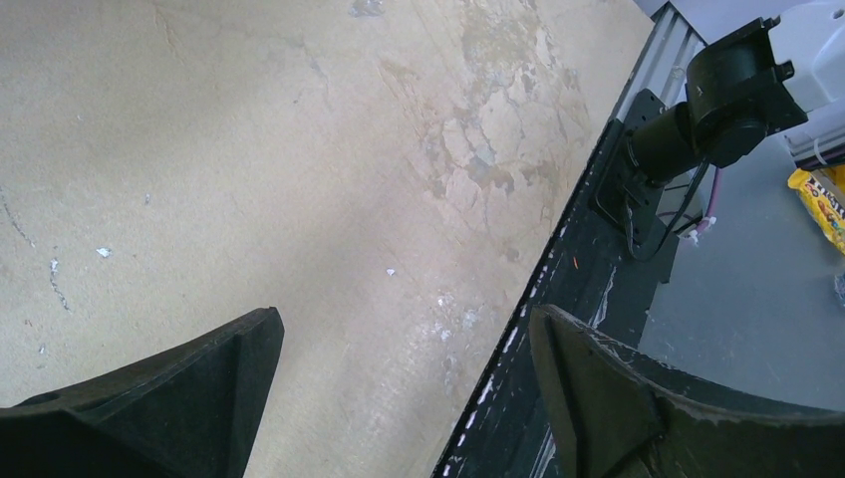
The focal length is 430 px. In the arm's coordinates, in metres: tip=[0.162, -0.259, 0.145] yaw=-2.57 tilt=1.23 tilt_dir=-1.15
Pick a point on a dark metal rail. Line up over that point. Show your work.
Dark metal rail: pixel (598, 249)
Where the gripper would land: (326, 356)
Offset right in the picture ≈ 0.234 m
Offset up in the picture ≈ 0.105 m
Picture right, in the arm's axes = (cos(yaw), sin(yaw)) = (cos(-2.57), sin(-2.57)) = (-0.841, -0.541)
Picture up, in the arm's axes = (-sin(yaw), cos(yaw)) = (0.541, -0.841)
Move = offset right × picture right + offset up × picture up = 0.234 × (-0.841, -0.541) + 0.105 × (0.541, -0.841) = (-0.140, -0.215) m
New position = tip + move = (0.162, -0.259) + (-0.140, -0.215) = (0.022, -0.474) m
Distance to move = √((-0.140)² + (-0.215)²) = 0.257 m
Lined up before moving (within 0.02 m)? 0.257 ≥ 0.02, so no
